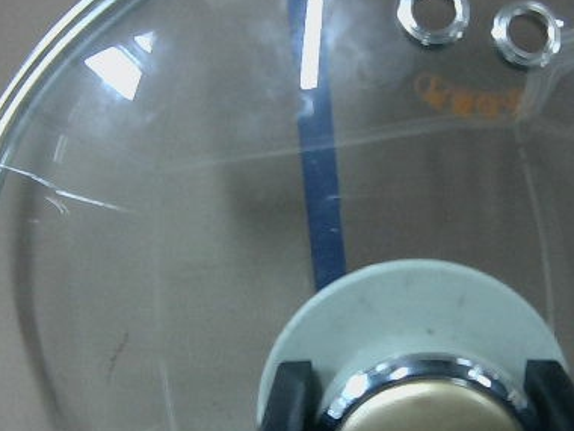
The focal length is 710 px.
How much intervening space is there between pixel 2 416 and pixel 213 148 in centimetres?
10.3

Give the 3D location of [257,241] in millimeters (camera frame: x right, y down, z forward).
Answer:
(-9, 8, 218)

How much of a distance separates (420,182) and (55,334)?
0.12 m

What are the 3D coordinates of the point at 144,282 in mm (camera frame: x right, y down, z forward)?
(-43, 20, 221)

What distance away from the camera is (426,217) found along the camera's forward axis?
0.21m

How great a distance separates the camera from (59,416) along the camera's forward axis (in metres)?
0.22

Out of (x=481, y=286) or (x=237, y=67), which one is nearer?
(x=481, y=286)

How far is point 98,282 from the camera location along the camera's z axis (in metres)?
0.22

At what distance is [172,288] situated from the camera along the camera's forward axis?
22.1 centimetres

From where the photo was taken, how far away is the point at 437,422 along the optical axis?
0.409 ft

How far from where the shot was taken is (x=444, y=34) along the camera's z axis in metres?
0.20

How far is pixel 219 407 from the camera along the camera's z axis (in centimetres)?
22.5

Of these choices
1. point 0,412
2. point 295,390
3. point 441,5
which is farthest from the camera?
point 0,412

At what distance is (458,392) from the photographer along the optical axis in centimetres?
12.4

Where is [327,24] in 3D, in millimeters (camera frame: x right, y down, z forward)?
(12, -54, 204)

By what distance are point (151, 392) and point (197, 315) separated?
0.03 m

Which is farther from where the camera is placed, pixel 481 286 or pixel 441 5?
pixel 441 5

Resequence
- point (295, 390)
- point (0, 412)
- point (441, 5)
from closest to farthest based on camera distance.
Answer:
point (295, 390)
point (441, 5)
point (0, 412)

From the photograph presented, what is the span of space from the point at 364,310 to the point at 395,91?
0.08 m

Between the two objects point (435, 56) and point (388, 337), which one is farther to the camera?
point (435, 56)

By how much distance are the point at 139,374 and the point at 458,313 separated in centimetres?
11.9

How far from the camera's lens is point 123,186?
0.710 feet

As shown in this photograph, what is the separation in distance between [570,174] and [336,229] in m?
0.07
